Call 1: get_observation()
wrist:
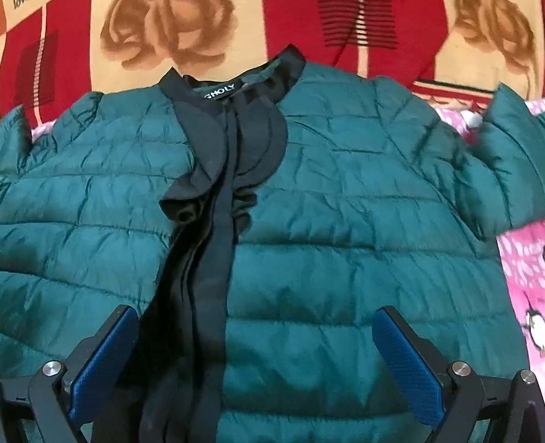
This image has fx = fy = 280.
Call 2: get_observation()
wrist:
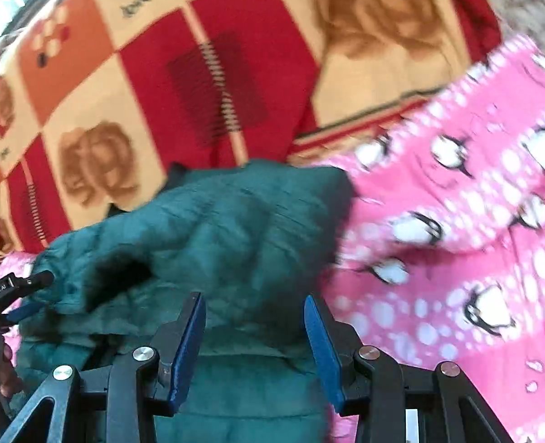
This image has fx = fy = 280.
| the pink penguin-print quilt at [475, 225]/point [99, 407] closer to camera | Point [99, 407] |
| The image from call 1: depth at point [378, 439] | 4 inches |
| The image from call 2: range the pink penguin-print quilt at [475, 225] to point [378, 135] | 6 inches |
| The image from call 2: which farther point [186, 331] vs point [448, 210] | Point [448, 210] |
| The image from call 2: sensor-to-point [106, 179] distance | 16 inches |
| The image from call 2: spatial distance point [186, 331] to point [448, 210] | 10 inches |
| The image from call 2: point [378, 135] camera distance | 12 inches |
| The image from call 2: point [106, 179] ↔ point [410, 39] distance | 20 inches |
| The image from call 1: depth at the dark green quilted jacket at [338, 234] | 7 inches |
